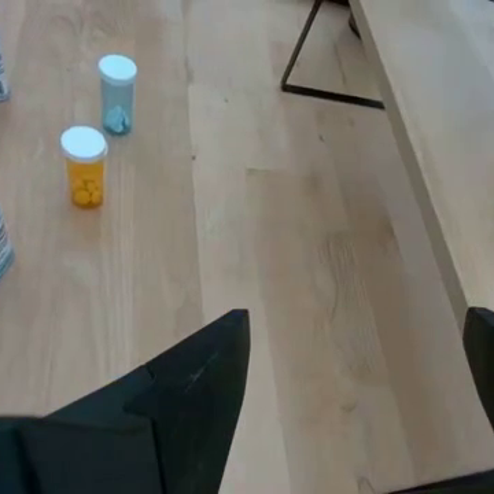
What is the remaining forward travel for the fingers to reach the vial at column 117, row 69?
About 25.6 cm
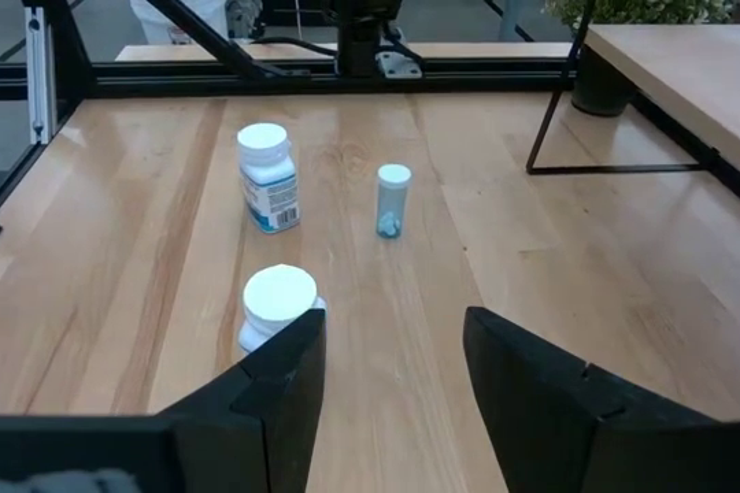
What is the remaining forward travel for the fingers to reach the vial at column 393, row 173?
About 26.2 cm
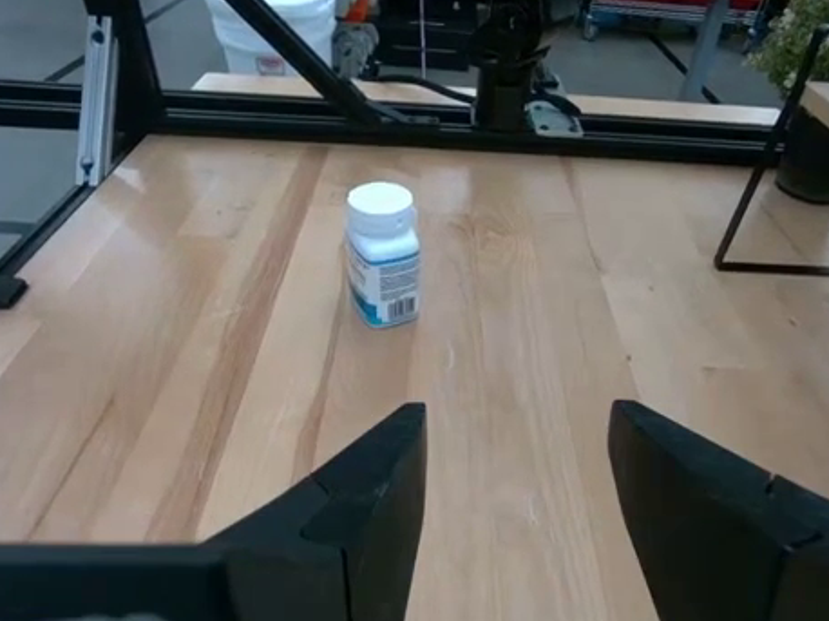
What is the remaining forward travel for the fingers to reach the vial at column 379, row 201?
About 26.0 cm
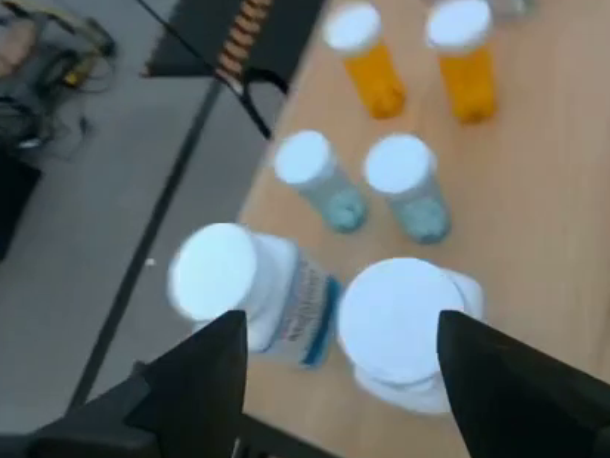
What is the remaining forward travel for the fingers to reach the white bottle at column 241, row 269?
About 6.4 cm
